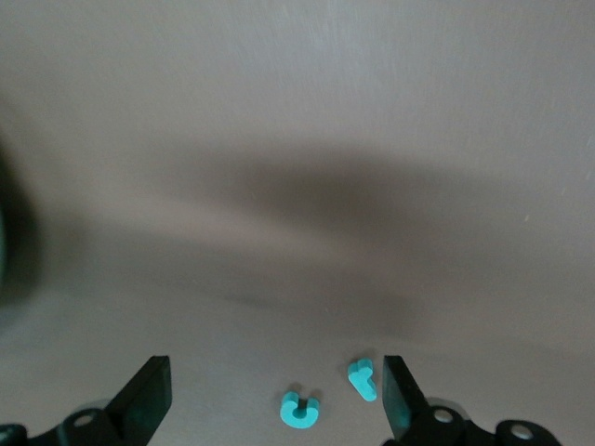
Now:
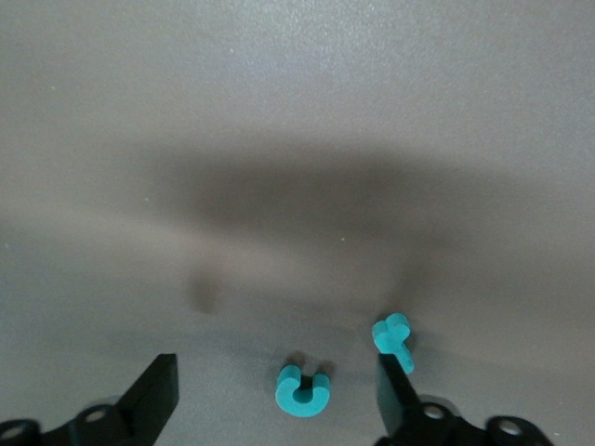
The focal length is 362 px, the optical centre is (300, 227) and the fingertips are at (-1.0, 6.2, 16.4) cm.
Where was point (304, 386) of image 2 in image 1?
[300, 406]
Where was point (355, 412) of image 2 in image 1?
[338, 425]
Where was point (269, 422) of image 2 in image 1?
[275, 431]
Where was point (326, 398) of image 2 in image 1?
[316, 415]
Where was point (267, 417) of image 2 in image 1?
[274, 428]
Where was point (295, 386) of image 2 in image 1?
[294, 406]
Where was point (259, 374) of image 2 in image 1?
[269, 397]
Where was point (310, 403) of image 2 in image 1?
[304, 419]
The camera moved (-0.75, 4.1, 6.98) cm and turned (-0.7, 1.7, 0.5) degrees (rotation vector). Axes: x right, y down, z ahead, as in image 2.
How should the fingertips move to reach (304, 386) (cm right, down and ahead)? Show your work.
Same point in image 1: (300, 406)
Lens distortion: small
With the camera's turn undone = (300, 406) rotated by (0.7, -1.7, -0.5) degrees = (291, 401)
Disparity in y = 401 - 386 = 15 px
Pixels from centre = 401 - 227 = 174 px
Depth = (focal length * move down - pixels from centre * move ahead) / disparity = (362 * 4.1 - 174 * 6.98) / 15 = (1484.2 - 1214.52) / 15 = 269.68 / 15 = 18.0 cm
Right of the camera = (x - centre x) * depth / focal length = (304 - 300) * 18.0 / 362 = 0.2 cm
Down from the camera = (y - centre y) * depth / focal length = (386 - 227) * 18.0 / 362 = 7.9 cm
From the fingertips = (right, down, depth) - fingertips = (0.2, 7.9, 18.0) - (-1.0, 6.2, 16.4) = (1.2, 1.7, 1.6) cm
Between the fingers? no
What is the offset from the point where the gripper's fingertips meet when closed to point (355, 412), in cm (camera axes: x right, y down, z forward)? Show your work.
Same point in image 1: (338, 425)
Lens distortion: small
With the camera's turn undone = (338, 425) rotated by (0.7, -1.7, -0.5) degrees = (329, 418)
Disparity in x = 329 - 355 = -26 px
Pixels from centre = 329 - 300 = 29 px
Depth = (focal length * move right - pixels from centre * move ahead) / disparity = (362 * (-0.75) - 29 * 6.98) / (-26) = (-271.5 - 202.42) / (-26) = -473.92 / (-26) = 18.2 cm
Right of the camera = (x - centre x) * depth / focal length = (355 - 300) * 18.2 / 362 = 2.8 cm
Down from the camera = (y - centre y) * depth / focal length = (412 - 227) * 18.2 / 362 = 9.3 cm
From the fingertips = (right, down, depth) - fingertips = (2.8, 9.3, 18.2) - (-1.0, 6.2, 16.4) = (3.8, 3.1, 1.8) cm
Between the fingers? no
